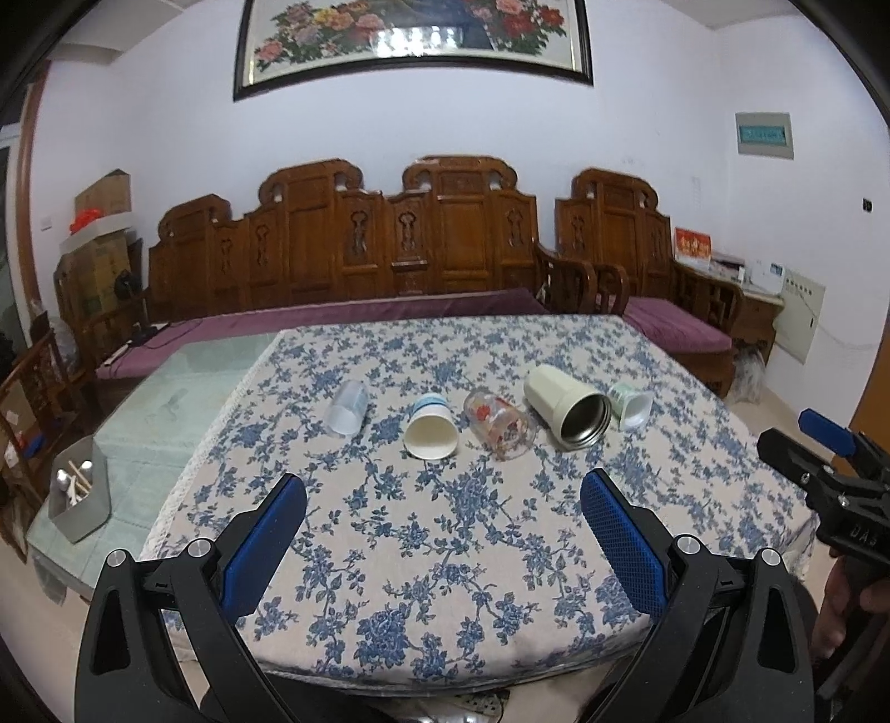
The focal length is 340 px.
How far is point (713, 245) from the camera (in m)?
1.486
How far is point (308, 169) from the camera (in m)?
1.294
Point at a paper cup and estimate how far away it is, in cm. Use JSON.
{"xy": [431, 432], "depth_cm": 44.0}
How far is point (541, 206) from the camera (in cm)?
146.3
